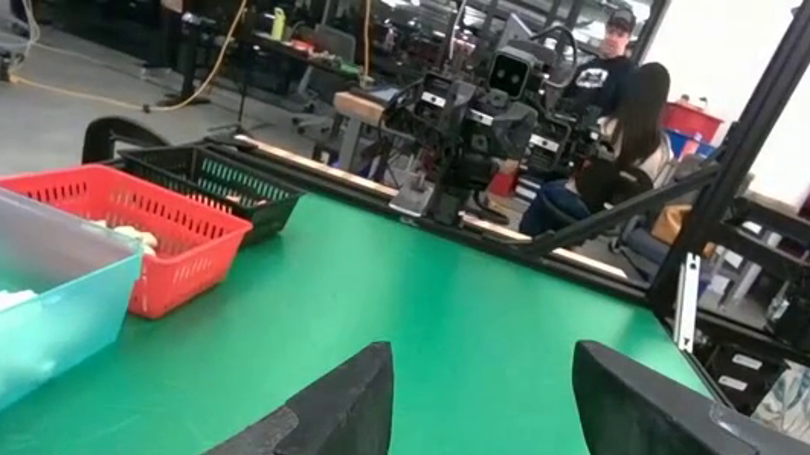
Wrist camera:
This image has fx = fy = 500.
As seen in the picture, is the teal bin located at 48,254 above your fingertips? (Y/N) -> Y
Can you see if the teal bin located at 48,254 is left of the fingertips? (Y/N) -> Y
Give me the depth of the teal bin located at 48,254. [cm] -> 32.6 cm
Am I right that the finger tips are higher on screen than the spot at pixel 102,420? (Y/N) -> Y
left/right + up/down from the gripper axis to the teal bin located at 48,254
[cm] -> 27.1 cm to the left and 4.0 cm down
